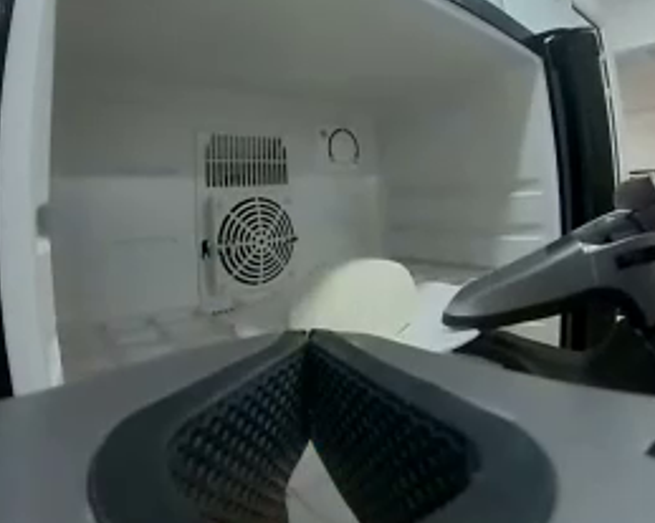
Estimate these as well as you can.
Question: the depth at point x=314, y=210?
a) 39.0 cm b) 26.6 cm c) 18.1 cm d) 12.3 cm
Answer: a) 39.0 cm

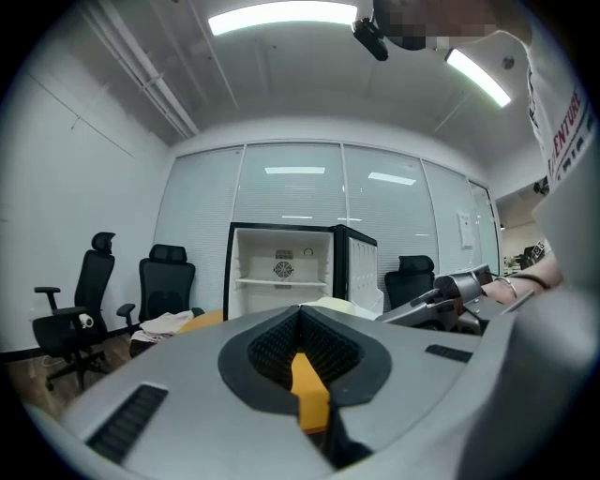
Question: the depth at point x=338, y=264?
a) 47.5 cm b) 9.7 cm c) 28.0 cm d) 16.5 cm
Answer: a) 47.5 cm

